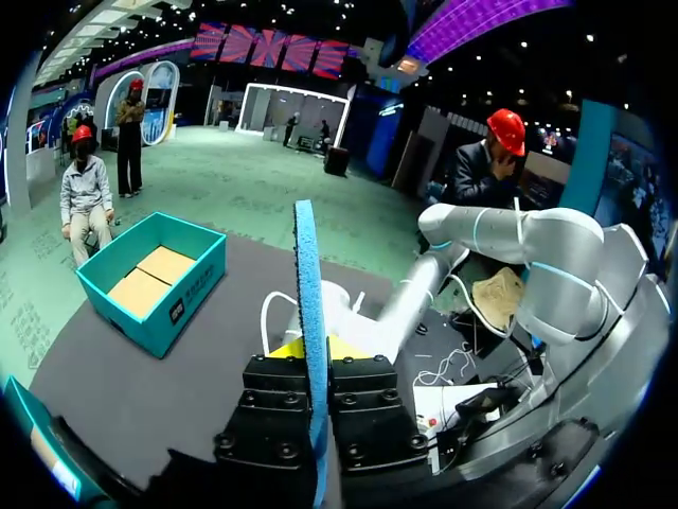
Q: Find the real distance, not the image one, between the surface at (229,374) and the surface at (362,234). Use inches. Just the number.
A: 110.5
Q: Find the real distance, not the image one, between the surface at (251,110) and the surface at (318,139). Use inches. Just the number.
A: 97.9
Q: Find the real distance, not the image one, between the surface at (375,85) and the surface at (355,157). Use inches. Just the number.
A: 92.2
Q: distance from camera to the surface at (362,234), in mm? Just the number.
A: 3083
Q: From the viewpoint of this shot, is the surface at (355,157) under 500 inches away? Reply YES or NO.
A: YES
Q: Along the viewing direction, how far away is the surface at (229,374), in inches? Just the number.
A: 16.2
